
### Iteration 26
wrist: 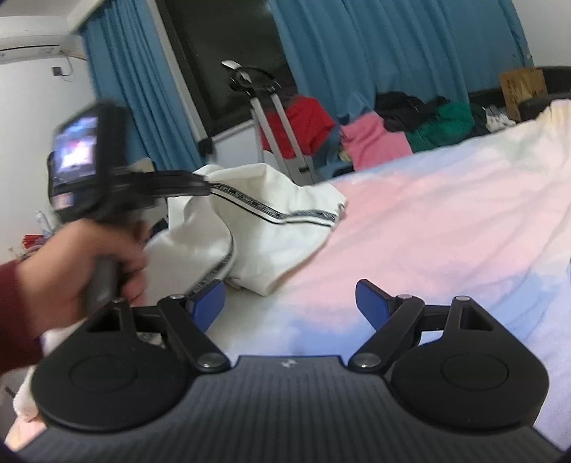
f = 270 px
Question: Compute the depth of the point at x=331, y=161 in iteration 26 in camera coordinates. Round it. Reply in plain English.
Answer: The range from the camera to the point at x=331, y=161 in iteration 26 is 137 cm.


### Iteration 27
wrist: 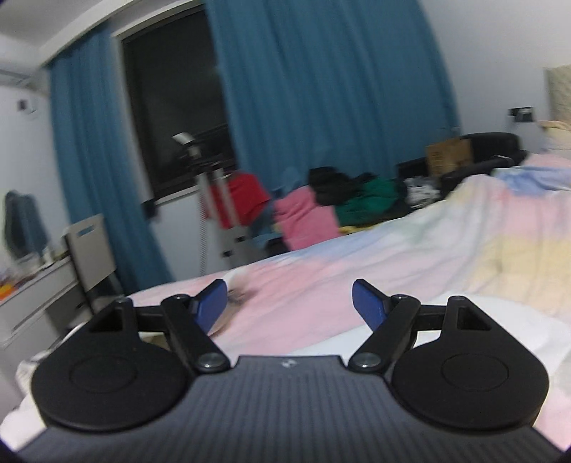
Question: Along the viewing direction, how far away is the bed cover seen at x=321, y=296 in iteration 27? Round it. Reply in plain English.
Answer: The estimated depth of the bed cover seen at x=321, y=296 in iteration 27 from the camera is 48 cm.


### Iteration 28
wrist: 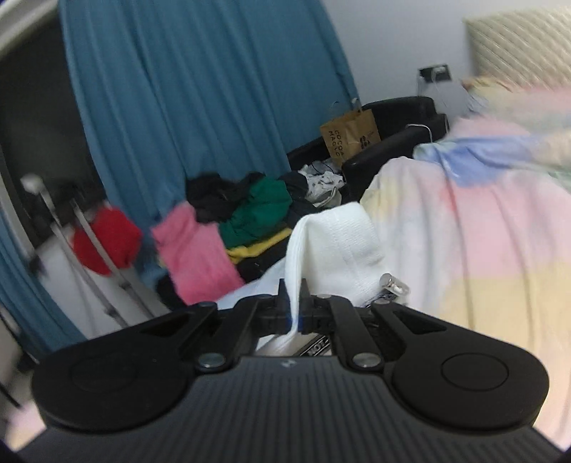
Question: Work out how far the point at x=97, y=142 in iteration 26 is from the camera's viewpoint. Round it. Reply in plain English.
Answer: Relative to the camera, the point at x=97, y=142 in iteration 26 sits at a depth of 12 cm.


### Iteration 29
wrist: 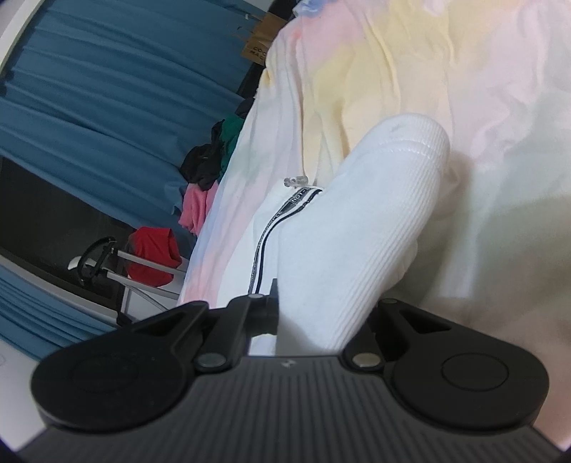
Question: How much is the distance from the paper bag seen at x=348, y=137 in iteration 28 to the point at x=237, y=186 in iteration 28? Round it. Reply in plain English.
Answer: Taking depth into account, the paper bag seen at x=348, y=137 in iteration 28 and the point at x=237, y=186 in iteration 28 are 61 cm apart.

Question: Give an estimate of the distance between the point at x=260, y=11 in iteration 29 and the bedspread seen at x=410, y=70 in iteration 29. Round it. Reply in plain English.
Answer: The distance separating the point at x=260, y=11 in iteration 29 and the bedspread seen at x=410, y=70 in iteration 29 is roughly 179 cm.

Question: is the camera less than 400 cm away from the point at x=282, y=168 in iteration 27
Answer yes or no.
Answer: yes

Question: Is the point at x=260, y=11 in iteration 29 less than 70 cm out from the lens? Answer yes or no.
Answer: no

